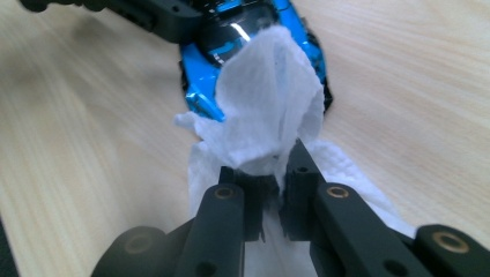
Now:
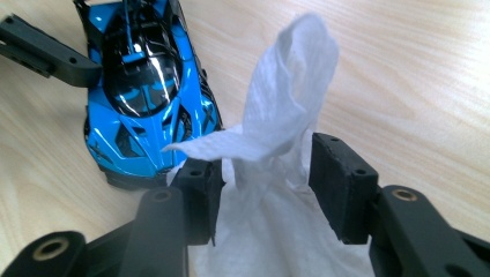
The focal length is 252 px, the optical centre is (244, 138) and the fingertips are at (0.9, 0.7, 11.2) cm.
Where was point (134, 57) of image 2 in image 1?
[229, 5]
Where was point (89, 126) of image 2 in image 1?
[187, 81]
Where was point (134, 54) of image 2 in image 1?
[229, 2]
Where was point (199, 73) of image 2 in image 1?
[299, 21]
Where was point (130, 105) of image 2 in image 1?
[224, 59]
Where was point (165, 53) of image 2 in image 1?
[260, 1]
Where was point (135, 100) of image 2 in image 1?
[230, 54]
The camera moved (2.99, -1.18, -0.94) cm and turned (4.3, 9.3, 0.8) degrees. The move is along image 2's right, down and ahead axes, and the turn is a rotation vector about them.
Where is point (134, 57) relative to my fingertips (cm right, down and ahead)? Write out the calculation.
Same point in image 1: (229, 5)
Lens distortion: small
Corrected for the turn = (229, 5) rotated by (-4.3, -9.3, -0.8) degrees = (187, 26)
Parallax in x = 187 - 134 = 53 px
Pixels from centre = 187 - 244 = -57 px
Depth = (focal length * move right - pixels from centre * move ahead) / parallax = (252 * 2.99 - (-57) * (-0.94)) / 53 = (753.48 - 53.58) / 53 = 699.9 / 53 = 13.2 cm
Right of the camera = (x - centre x) * depth / focal length = (134 - 244) * 13.2 / 252 = -5.8 cm
Down from the camera = (y - centre y) * depth / focal length = (57 - 138) * 13.2 / 252 = -4.2 cm
From the fingertips = (right, down, depth) - fingertips = (-5.8, -4.2, 13.2) - (0.9, 0.7, 11.2) = (-6.7, -4.9, 2.0) cm
Between the fingers? no
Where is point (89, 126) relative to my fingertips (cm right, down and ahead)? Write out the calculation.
Same point in image 1: (187, 81)
Lens distortion: small
Corrected for the turn = (187, 81) rotated by (-4.3, -9.3, -0.8) degrees = (142, 99)
Parallax in x = 142 - 89 = 53 px
Pixels from centre = 142 - 244 = -102 px
Depth = (focal length * move right - pixels from centre * move ahead) / parallax = (252 * 2.99 - (-102) * (-0.94)) / 53 = (753.48 - 95.88) / 53 = 657.6 / 53 = 12.4 cm
Right of the camera = (x - centre x) * depth / focal length = (89 - 244) * 12.4 / 252 = -7.6 cm
Down from the camera = (y - centre y) * depth / focal length = (126 - 138) * 12.4 / 252 = -0.6 cm
From the fingertips = (right, down, depth) - fingertips = (-7.6, -0.6, 12.4) - (0.9, 0.7, 11.2) = (-8.5, -1.3, 1.2) cm
Between the fingers? no
